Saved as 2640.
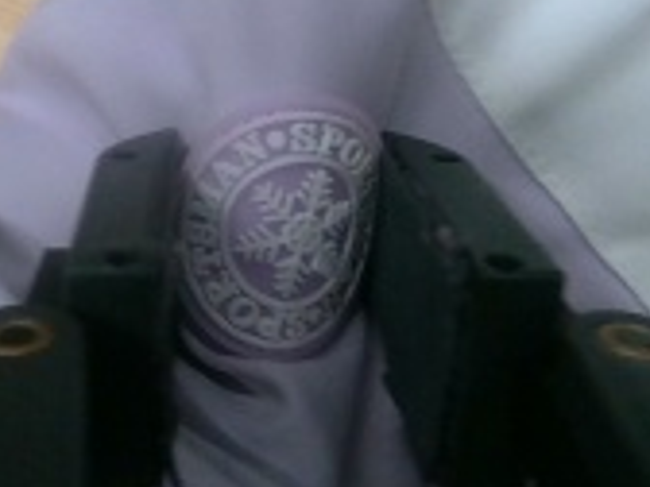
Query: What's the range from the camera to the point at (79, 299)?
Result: 7.1 centimeters
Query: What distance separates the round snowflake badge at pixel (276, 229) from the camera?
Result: 9.2 centimeters
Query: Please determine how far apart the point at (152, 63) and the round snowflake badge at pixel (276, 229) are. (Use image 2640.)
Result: 2.4 centimeters
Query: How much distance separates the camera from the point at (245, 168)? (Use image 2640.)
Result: 9.1 centimeters
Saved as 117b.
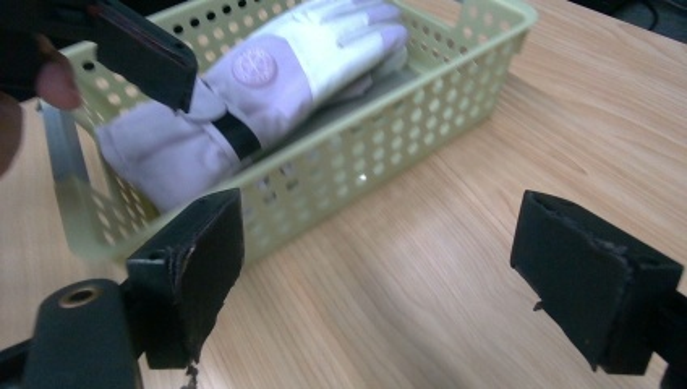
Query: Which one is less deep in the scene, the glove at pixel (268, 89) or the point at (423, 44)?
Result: the glove at pixel (268, 89)
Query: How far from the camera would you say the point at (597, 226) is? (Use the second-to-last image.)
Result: 10.4 centimeters
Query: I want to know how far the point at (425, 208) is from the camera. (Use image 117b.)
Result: 24.3 centimeters
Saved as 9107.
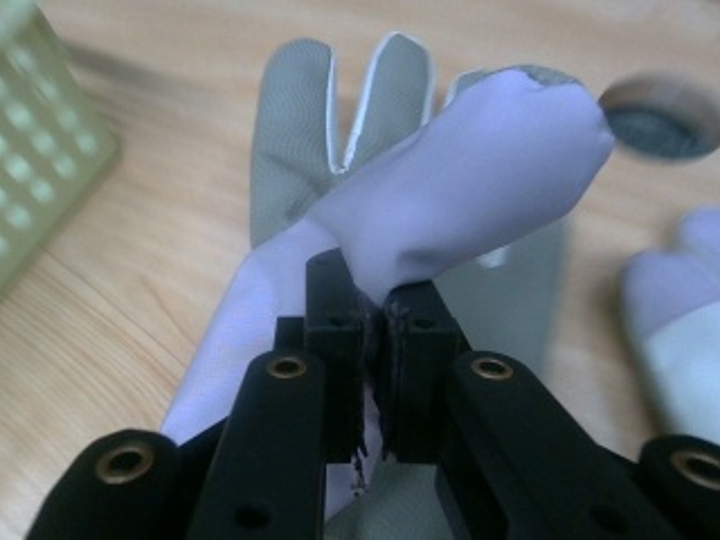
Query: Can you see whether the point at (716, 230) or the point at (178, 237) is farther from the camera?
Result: the point at (178, 237)
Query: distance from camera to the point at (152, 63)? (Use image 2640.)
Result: 9.4 centimeters
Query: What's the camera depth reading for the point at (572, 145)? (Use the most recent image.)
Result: 8.4 centimeters
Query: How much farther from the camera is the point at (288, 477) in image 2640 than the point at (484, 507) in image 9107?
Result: 2.4 centimeters
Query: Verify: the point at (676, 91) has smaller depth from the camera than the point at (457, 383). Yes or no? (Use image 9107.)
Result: no
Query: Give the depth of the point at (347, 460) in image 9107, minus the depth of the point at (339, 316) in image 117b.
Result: -12.6 centimeters
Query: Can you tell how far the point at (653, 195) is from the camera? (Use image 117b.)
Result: 23.0 centimeters
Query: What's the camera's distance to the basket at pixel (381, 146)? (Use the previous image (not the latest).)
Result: 22.1 centimeters
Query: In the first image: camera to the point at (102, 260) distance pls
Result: 7.2 centimeters
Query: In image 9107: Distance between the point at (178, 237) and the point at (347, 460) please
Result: 15.8 centimeters
